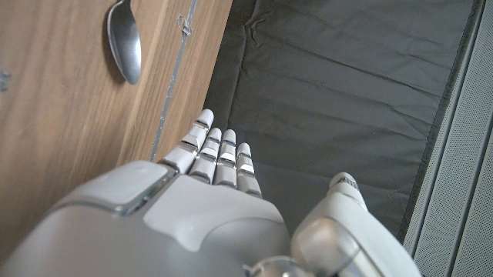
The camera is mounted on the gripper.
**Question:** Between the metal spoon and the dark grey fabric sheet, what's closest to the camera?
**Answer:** The metal spoon.

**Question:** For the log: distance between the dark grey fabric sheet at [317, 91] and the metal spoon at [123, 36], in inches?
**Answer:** The distance is about 22.2 in.

